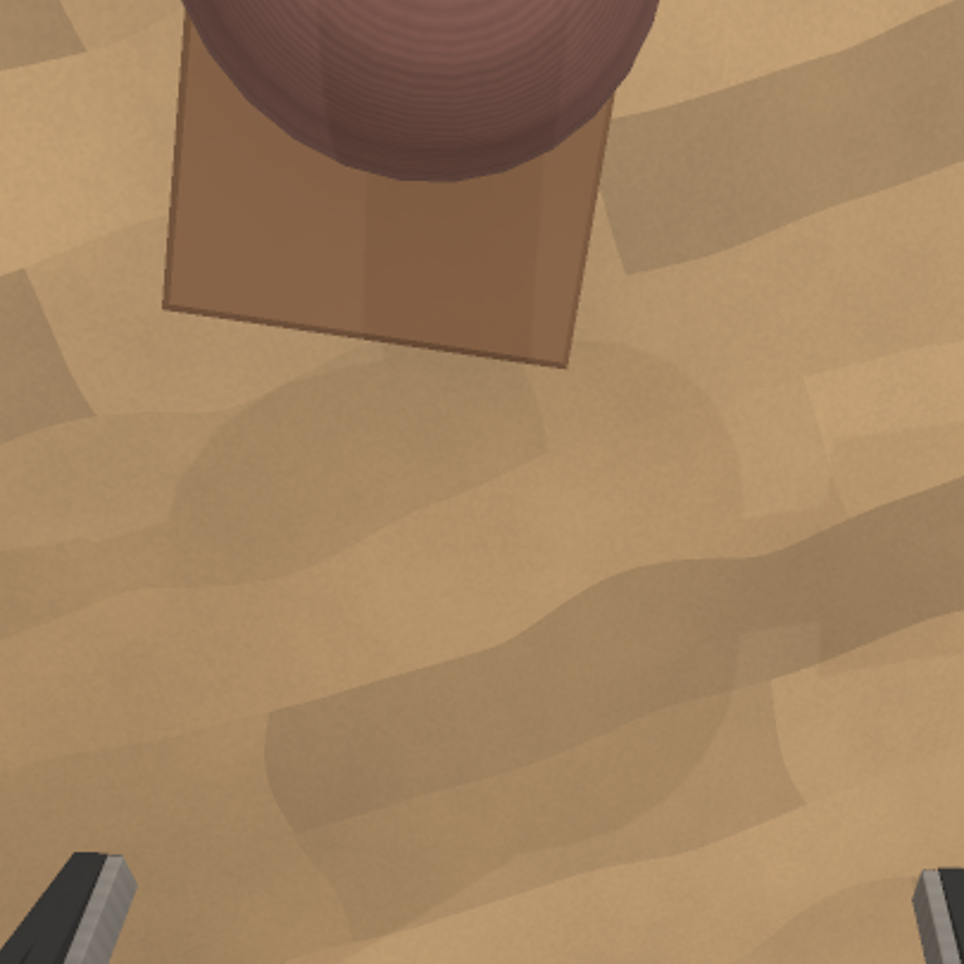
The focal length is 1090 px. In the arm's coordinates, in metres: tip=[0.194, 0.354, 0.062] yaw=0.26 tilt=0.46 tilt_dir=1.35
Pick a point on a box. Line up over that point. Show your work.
Box: at (372, 234)
Where the gripper would land: (476, 677)
Error right in the image ≈ -0.011 m
Error up in the image ≈ 0.062 m
Image right, in the arm's axes = (cos(yaw), sin(yaw)) = (cos(0.26), sin(0.26)) = (0.966, 0.257)
Image up, in the arm's axes = (-sin(yaw), cos(yaw)) = (-0.257, 0.966)
Move = error right × image right + error up × image up = -0.011 × (0.966, 0.257) + 0.062 × (-0.257, 0.966) = (-0.027, 0.057) m
Goal = tip + move = (0.194, 0.354) + (-0.027, 0.057) = (0.167, 0.411) m
Distance to move = √((-0.027)² + 0.057²) = 0.063 m
Lined up before the move (within 0.02 m)? 0.063 ≥ 0.02, so no
